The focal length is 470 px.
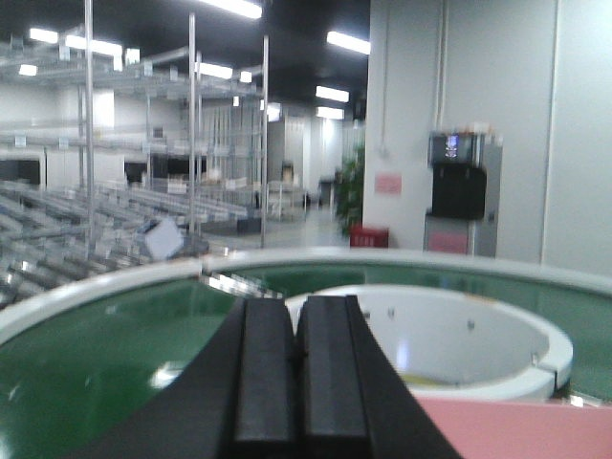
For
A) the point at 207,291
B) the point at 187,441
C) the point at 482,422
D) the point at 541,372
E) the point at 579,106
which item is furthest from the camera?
the point at 579,106

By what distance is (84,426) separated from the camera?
634 millimetres

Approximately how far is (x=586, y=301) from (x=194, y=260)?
1099 millimetres

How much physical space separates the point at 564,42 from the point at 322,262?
8.231 feet

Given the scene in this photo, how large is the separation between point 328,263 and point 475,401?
3.525ft

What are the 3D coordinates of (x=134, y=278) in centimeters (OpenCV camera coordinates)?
(-42.3, 18.8, 125.5)

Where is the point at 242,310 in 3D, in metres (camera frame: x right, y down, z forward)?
(-0.012, 0.024, 0.109)

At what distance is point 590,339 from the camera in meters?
1.009

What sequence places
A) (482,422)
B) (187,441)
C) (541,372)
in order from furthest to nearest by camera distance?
(541,372) → (482,422) → (187,441)

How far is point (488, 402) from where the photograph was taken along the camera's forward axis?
542mm

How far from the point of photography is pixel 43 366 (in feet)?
2.613

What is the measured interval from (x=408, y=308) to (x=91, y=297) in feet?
2.526

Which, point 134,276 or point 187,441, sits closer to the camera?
point 187,441

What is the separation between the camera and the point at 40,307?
1000mm

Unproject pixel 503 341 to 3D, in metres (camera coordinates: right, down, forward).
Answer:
(0.454, 0.293, 1.041)

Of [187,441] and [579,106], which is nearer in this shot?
[187,441]

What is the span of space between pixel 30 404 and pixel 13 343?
0.246 meters

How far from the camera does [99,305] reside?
1.106m

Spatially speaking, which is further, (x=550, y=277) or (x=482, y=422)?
(x=550, y=277)

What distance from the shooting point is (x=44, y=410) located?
2.185ft

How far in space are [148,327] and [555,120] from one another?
304.7 centimetres

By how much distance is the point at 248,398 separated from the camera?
0.082 m

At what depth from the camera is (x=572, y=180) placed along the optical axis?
309.8 cm
